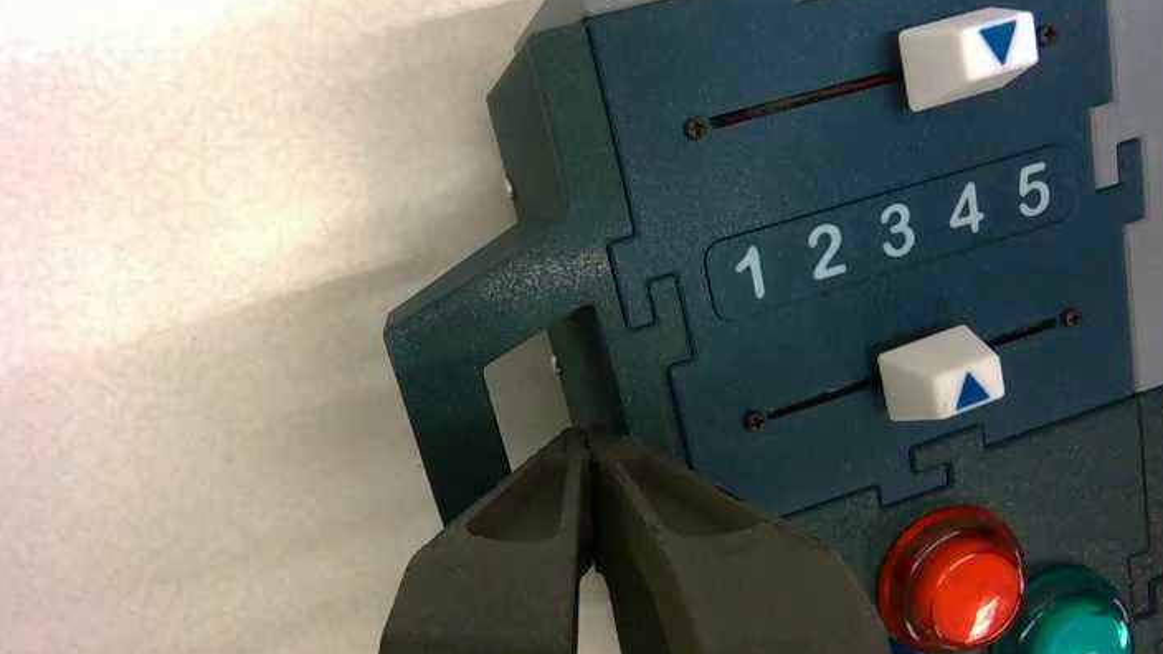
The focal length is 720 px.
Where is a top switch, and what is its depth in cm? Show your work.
Pixel: (965, 53)
Opposite edges: (959, 16), (980, 93)
Apparent size = sqrt((980 - 959)**2 + (93 - 16)**2) = 80 px
Actual size ~ 1.3 cm
Depth = focal length * actual size / apparent size = 720 * 1.3 / 80 = 11.7 cm
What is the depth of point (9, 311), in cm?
19.2
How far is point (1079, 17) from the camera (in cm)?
13.4
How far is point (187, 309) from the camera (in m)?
0.199
